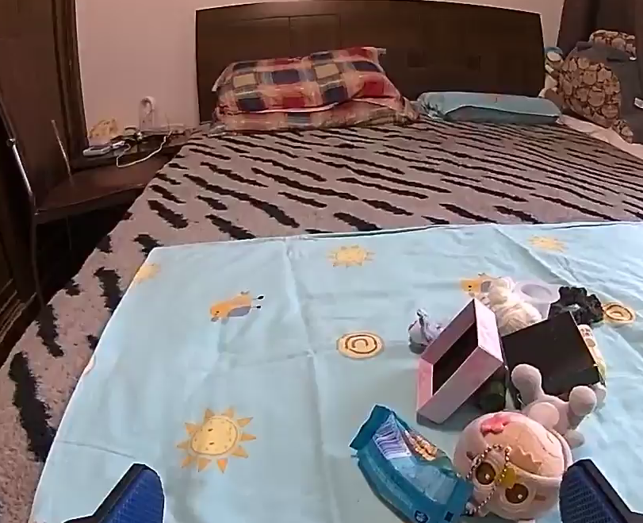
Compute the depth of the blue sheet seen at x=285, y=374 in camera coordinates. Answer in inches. About 16.5 in.
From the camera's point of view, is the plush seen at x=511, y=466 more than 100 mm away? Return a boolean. True
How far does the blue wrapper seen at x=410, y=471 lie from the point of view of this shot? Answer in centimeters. Roughly 27.3 cm.
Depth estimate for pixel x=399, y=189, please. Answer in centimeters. Pixel x=399, y=189 sits about 93.3 cm away.
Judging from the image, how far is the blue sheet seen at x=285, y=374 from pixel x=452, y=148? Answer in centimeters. Approximately 100.5 cm.
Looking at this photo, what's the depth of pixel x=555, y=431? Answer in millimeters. 293 mm.
